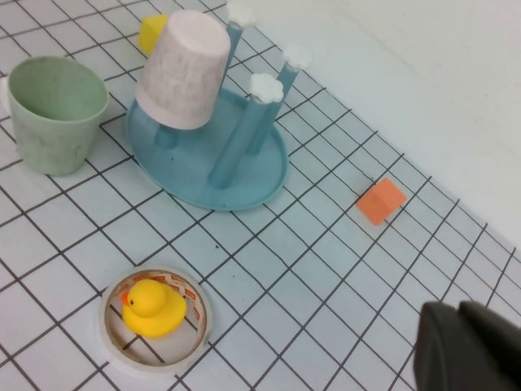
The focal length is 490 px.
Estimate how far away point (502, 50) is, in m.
0.556
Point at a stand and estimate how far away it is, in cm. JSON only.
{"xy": [245, 180], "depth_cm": 53.4}
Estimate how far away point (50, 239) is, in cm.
41.6
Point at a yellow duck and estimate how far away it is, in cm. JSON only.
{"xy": [152, 308], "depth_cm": 37.5}
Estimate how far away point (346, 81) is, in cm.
68.0
